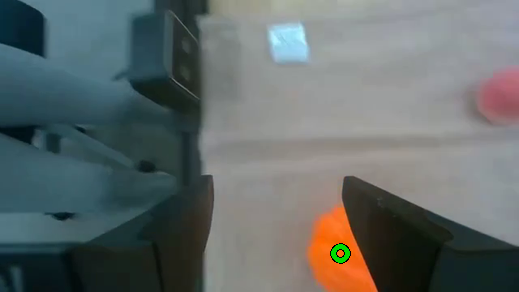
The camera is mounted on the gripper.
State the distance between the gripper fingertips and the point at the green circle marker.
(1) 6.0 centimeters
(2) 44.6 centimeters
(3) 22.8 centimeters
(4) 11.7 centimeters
(1)
